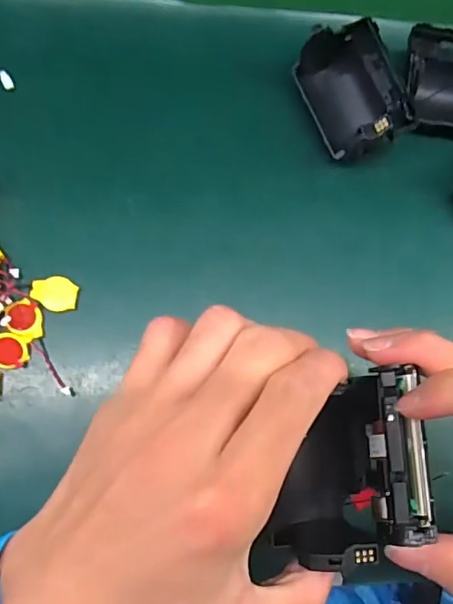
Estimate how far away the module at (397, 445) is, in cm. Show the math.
Opposite edges: (388, 365), (407, 546)
Actual size ~ 7.1 cm
Size in the image = sqrt((407 - 388)**2 + (546 - 365)**2) = 182 px
Focal length ~ 530 px
Depth = focal length * actual size / size in the image = 530 * 7.1 / 182 = 20.7 cm
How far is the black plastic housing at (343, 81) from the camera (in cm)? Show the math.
Opposite edges: (324, 26), (374, 152)
Actual size ~ 8.2 cm
Size in the image = sqrt((374 - 324)**2 + (152 - 26)**2) = 136 px
Depth = focal length * actual size / size in the image = 530 * 8.2 / 136 = 32.0 cm
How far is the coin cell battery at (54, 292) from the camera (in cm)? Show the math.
Opposite edges: (29, 293), (79, 293)
Actual size ~ 2.9 cm
Size in the image = 79 - 29 = 50 px
Depth = focal length * actual size / size in the image = 530 * 2.9 / 50 = 30.7 cm
